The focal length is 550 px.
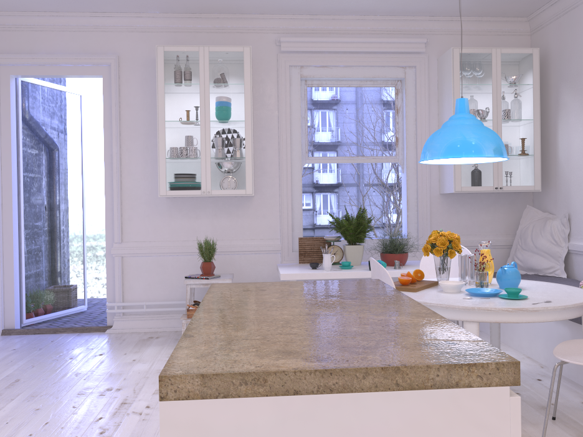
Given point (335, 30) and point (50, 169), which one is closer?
point (335, 30)

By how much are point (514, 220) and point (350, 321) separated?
451 centimetres

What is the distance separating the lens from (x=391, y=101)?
5447 millimetres

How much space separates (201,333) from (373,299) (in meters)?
0.63

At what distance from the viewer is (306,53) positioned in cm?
522

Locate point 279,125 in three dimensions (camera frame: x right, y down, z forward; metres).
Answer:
(-0.11, -0.88, 5.21)

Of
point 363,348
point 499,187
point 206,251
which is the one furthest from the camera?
point 499,187

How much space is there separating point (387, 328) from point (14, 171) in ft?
15.9

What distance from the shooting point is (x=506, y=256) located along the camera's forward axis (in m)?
5.40

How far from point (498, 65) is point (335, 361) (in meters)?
4.62

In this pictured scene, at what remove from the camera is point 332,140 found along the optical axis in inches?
213

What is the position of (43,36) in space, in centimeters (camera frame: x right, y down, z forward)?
(-228, -167, 508)

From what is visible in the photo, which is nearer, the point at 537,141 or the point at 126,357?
the point at 126,357

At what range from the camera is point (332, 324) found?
1357mm

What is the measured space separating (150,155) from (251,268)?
1.41 m

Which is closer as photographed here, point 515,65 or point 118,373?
point 118,373

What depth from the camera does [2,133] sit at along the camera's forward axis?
512 cm

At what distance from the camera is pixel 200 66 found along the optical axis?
4783mm

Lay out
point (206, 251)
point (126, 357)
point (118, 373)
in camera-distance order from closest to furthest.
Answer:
1. point (118, 373)
2. point (126, 357)
3. point (206, 251)

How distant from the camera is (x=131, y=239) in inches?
203

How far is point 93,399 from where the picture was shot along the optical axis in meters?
3.32

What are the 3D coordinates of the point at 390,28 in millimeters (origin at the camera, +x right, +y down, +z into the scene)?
(955, -1823, 5268)

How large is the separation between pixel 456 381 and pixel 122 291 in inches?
179
